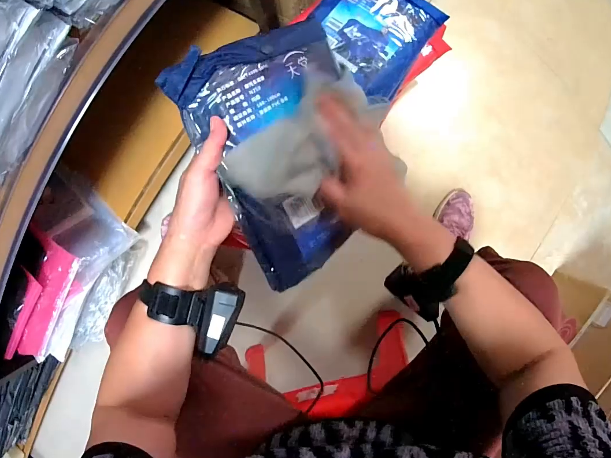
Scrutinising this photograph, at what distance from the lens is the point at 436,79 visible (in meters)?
0.887

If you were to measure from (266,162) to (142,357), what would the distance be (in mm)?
218

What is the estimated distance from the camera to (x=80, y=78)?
32.0 cm

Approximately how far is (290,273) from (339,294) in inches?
19.54

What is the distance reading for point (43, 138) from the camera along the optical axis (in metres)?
0.326

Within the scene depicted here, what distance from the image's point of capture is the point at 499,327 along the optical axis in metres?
0.287

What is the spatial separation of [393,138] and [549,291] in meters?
0.613

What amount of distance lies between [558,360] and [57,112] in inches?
23.32

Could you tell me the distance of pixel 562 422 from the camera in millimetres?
187

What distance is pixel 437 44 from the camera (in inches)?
25.25

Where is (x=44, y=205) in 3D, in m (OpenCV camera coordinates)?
(-0.599, -0.064, 0.661)

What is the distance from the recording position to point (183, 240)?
1.046ft

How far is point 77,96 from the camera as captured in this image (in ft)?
1.082

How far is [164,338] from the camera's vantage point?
0.307m

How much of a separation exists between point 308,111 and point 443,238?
18.0cm

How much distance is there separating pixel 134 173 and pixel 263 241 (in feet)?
1.715

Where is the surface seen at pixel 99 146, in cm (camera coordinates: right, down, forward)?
(-46.7, -19.9, 70.5)

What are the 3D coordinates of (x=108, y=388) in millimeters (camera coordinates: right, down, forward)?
(-195, 160, 289)
